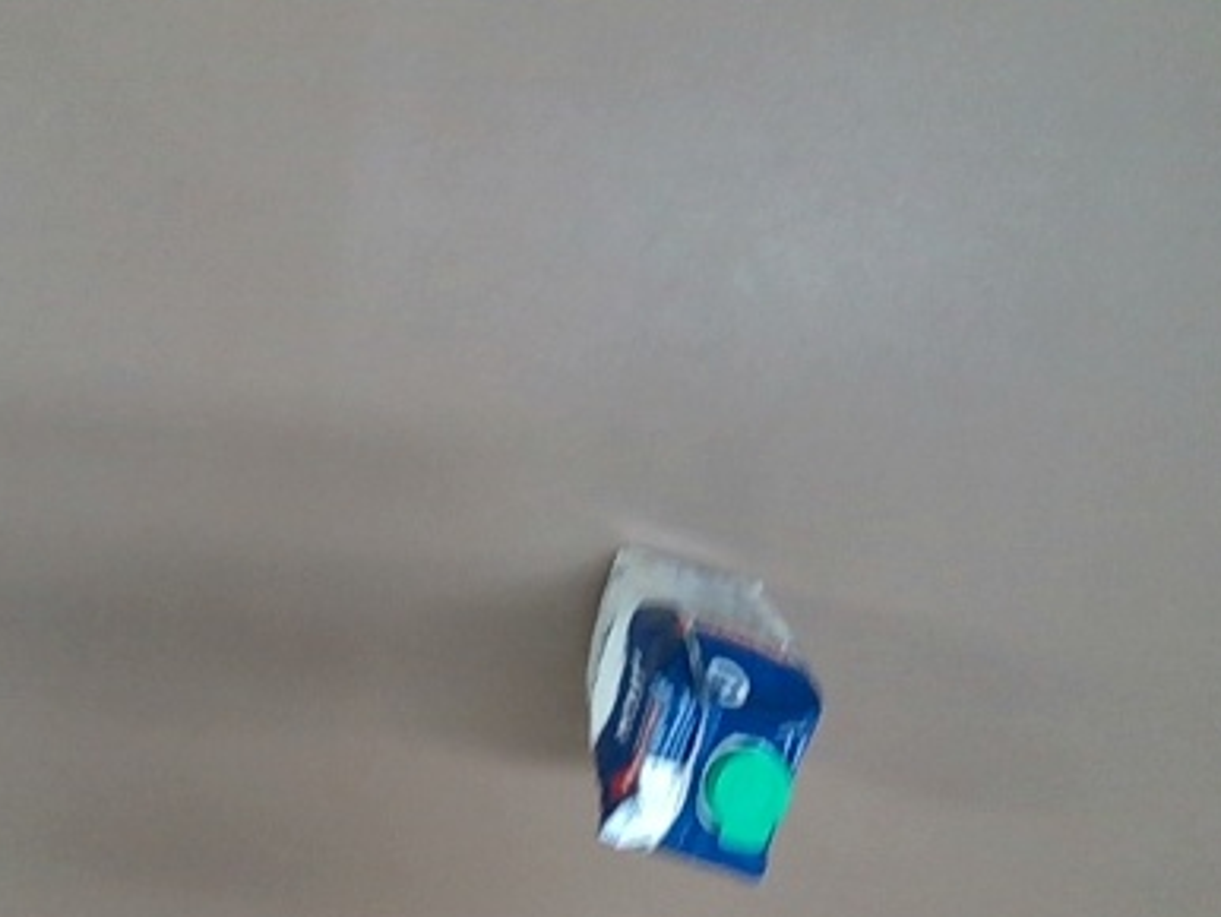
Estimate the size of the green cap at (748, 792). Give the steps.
Physical span ≈ 3.9 cm
Endpoints: (748, 744), (748, 852)
Span in the image = 852 - 744 = 108 px
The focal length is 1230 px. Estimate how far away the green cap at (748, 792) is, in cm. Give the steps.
Distance = focal length · physical span / span in the image = 1230 · 3.9 / 108 = 44.4 cm
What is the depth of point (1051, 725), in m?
0.62
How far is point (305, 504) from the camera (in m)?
0.63
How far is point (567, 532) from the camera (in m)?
0.62
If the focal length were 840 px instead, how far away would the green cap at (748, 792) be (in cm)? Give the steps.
Distance = focal length · physical span / span in the image = 840 · 3.9 / 108 = 30.3 cm
